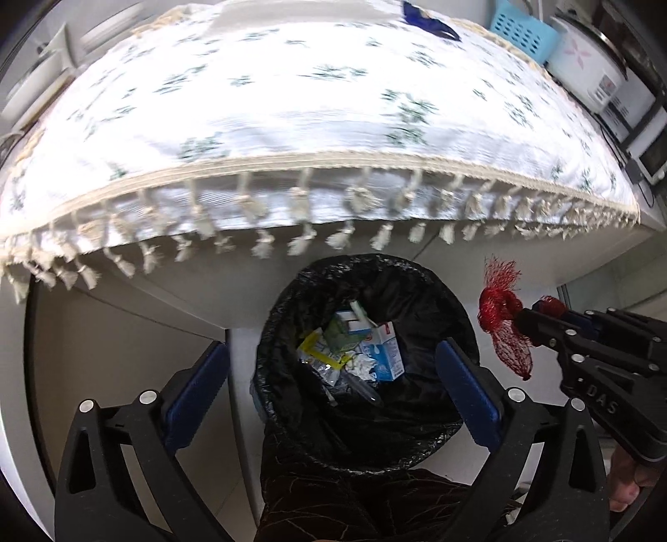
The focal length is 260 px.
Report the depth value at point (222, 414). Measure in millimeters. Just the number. 638
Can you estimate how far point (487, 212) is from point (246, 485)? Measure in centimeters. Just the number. 106
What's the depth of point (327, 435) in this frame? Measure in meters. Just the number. 0.29
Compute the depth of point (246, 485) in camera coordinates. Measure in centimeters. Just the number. 67
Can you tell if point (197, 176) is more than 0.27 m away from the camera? no
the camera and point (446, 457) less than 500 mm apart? no
